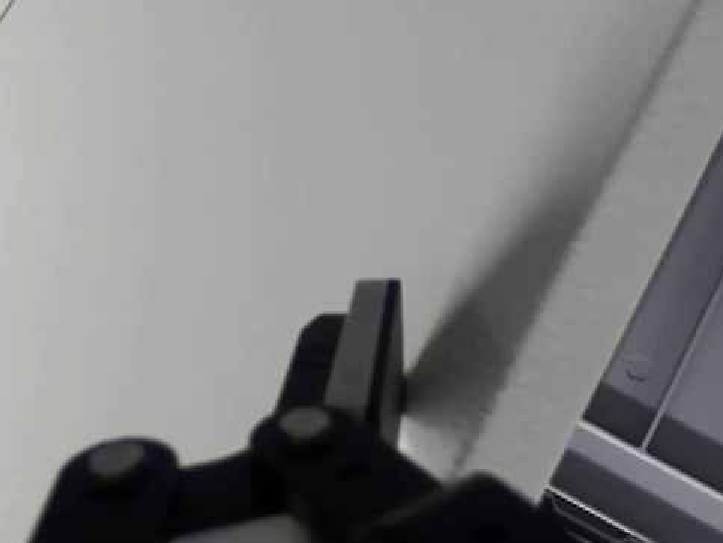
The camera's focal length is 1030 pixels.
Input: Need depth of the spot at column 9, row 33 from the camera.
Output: 694 millimeters from the camera.
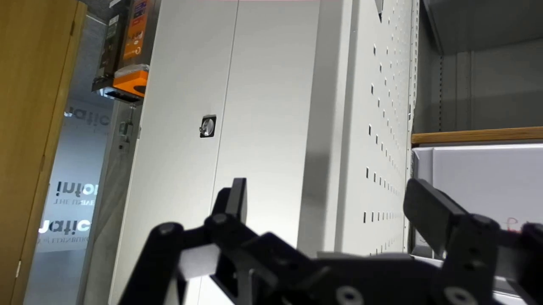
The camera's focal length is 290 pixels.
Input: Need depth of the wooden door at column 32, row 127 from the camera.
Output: 1893 millimeters from the camera.
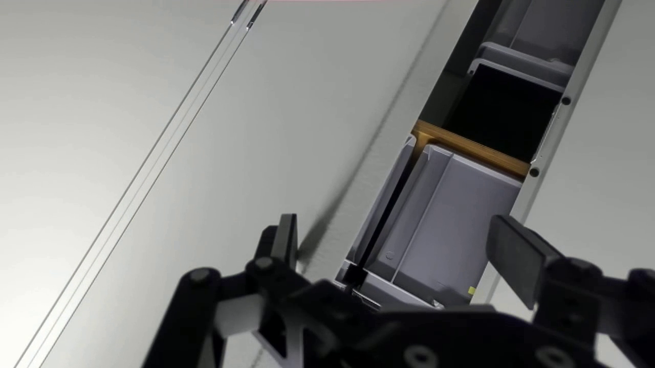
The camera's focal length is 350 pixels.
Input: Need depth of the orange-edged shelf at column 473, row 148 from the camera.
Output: 660 millimeters from the camera.
